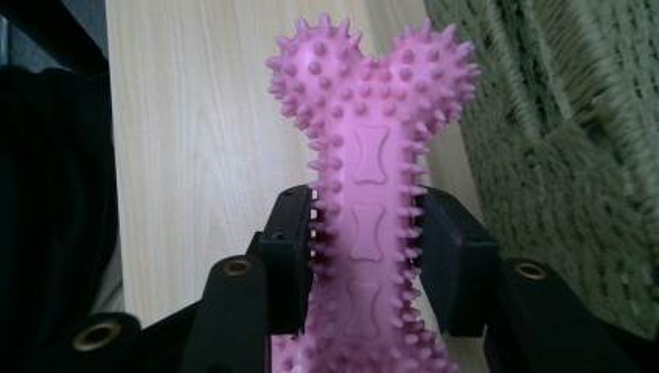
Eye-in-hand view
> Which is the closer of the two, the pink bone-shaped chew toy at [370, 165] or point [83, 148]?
The pink bone-shaped chew toy at [370, 165], I think.
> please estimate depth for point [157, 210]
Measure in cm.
It's roughly 23.6 centimeters from the lens.
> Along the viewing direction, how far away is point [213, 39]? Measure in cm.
Looks like 25.5 centimeters.
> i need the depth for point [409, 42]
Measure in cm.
Its depth is about 7.7 centimeters.
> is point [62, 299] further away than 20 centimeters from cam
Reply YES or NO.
YES
